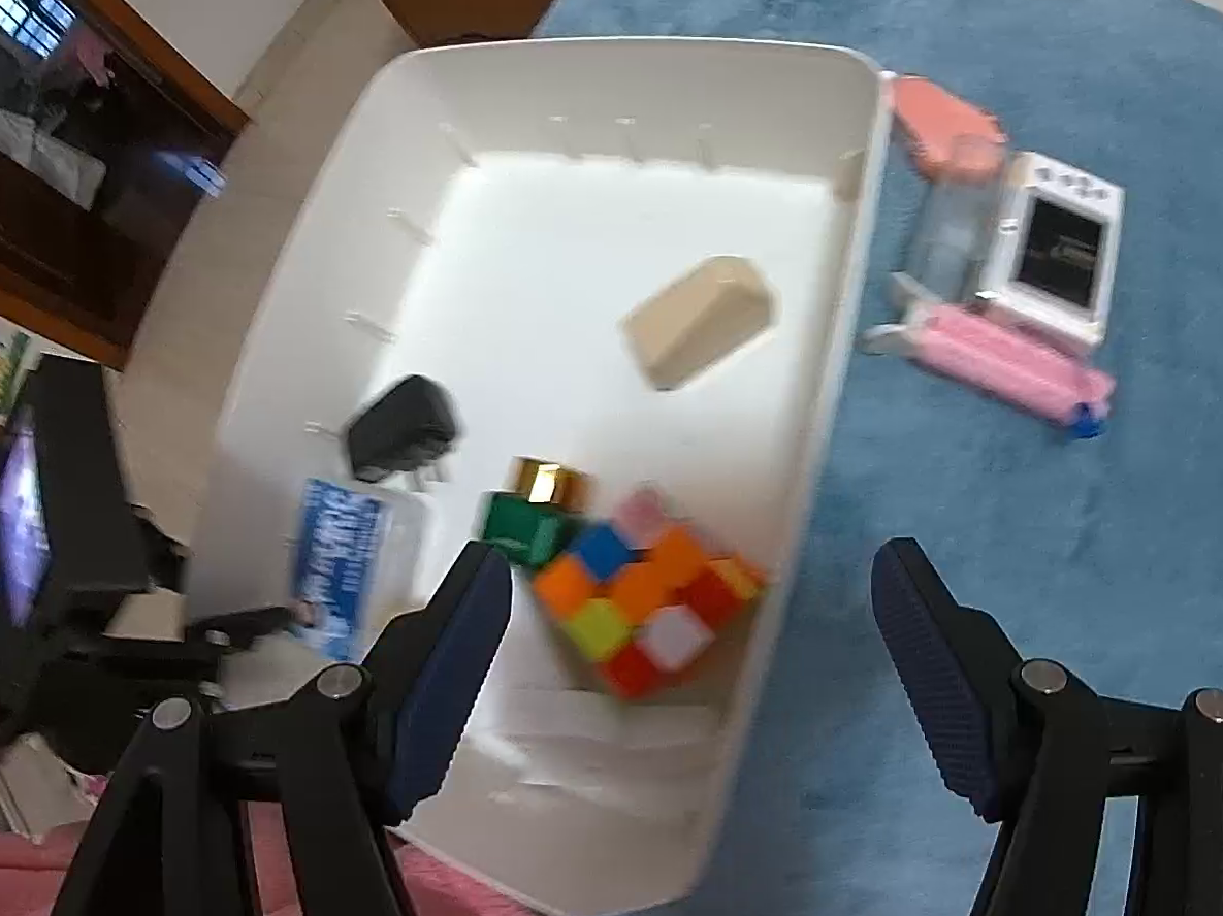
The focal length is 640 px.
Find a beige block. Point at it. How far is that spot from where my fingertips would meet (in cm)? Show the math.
Where the fingertips would meet: pixel (700, 554), depth ≈ 12.9 cm
Beige block: pixel (721, 303), depth ≈ 23.7 cm
Forward = object depth - fingertip depth = 23.7 - 12.9 = 10.8 cm
Right of the fingertips ≈ 0.9 cm
Down from the fingertips ≈ -6.5 cm
Distance = √(forward² + right² + down²) = √(10.8² + 0.9² + (-6.5)²) = 12.6 cm
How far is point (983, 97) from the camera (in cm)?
28.2
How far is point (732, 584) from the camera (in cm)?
18.9
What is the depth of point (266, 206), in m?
1.34
